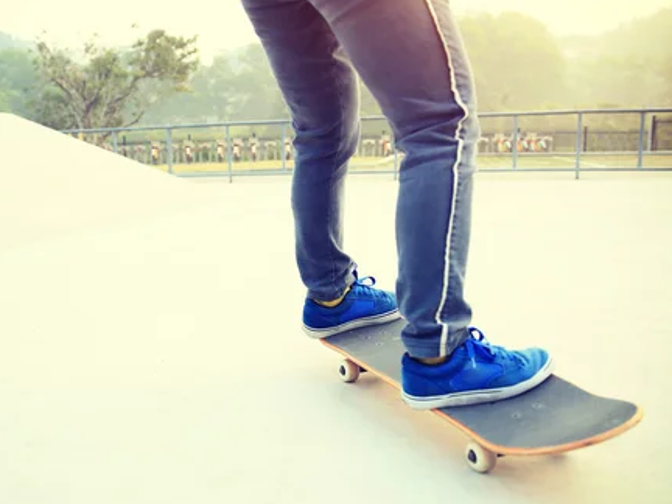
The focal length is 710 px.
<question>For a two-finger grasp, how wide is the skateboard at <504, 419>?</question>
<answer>0.7 ft</answer>
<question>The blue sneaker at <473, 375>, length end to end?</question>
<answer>0.9 ft</answer>
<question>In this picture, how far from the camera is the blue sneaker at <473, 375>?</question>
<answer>4.3 ft</answer>
